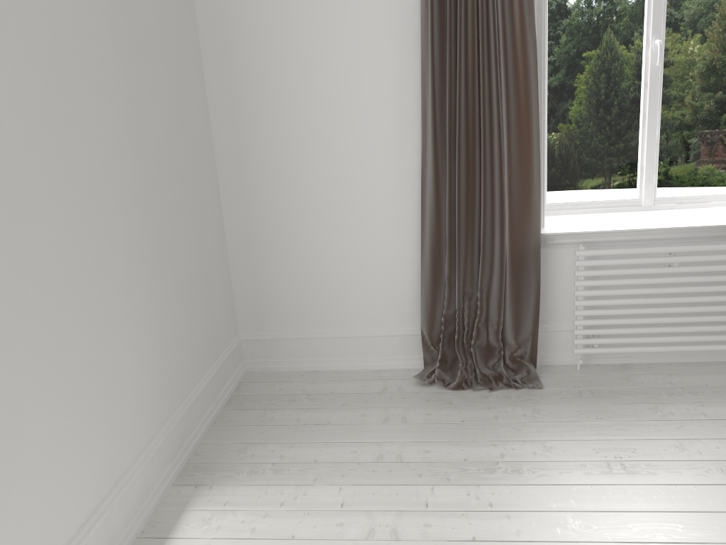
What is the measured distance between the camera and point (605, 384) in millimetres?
2849

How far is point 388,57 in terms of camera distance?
279cm

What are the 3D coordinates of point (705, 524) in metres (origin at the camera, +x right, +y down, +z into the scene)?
(1.04, 0.77, 1.92)

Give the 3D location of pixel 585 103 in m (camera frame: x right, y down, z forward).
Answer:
(1.09, -0.83, 3.10)

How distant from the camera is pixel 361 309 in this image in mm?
3132

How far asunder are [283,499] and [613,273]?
1.74m

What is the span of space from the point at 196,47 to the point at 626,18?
201 cm

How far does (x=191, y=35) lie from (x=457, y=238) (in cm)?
148

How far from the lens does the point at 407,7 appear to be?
273 cm

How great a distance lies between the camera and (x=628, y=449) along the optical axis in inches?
91.9

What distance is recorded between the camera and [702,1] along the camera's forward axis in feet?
9.58

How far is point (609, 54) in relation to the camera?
3.02 m

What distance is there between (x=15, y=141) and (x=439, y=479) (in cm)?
170

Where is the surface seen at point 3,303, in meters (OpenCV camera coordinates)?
(-0.86, 0.07, 1.50)

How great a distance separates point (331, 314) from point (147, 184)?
119 cm

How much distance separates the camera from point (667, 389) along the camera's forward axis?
109 inches

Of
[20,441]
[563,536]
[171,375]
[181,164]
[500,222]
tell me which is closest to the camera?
[20,441]

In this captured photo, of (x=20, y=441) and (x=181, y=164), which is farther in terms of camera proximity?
(x=181, y=164)

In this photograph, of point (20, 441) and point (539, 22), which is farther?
point (539, 22)

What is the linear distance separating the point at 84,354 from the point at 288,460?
93 centimetres

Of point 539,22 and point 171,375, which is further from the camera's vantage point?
point 539,22

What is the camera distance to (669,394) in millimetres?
2711

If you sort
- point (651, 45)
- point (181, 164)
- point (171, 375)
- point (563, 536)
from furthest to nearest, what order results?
point (651, 45) → point (181, 164) → point (171, 375) → point (563, 536)
